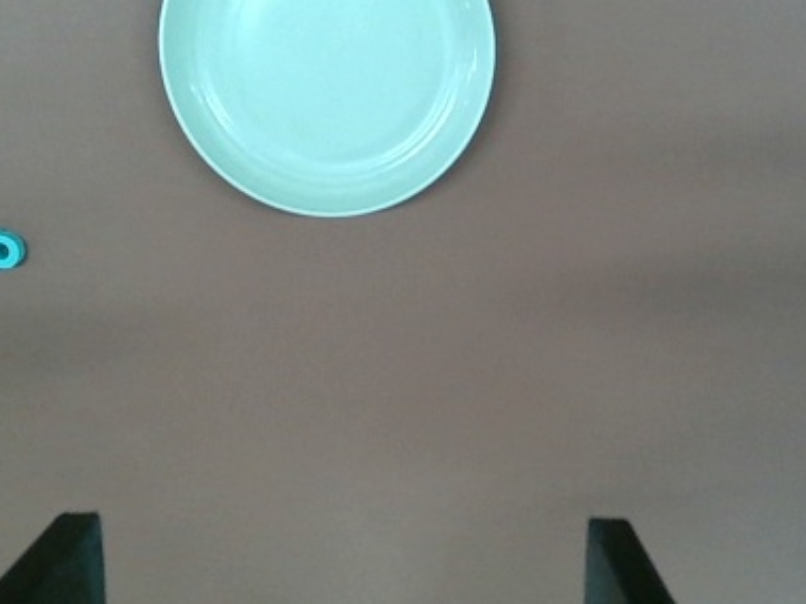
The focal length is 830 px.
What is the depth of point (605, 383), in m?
0.575
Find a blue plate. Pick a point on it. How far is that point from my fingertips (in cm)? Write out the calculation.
Where the fingertips would meet: pixel (353, 537), depth ≈ 16.4 cm
Blue plate: pixel (328, 41), depth ≈ 50.4 cm
Ahead = object depth − fingertip depth = 50.4 − 16.4 = 34.0 cm
Right of the fingertips ≈ -3.7 cm
Down from the fingertips ≈ -18.0 cm
Distance = √(ahead² + right² + down²) = √(34.0² + (-3.7)² + (-18.0)²) = 38.6 cm
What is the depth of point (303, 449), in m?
0.596
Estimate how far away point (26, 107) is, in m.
0.523
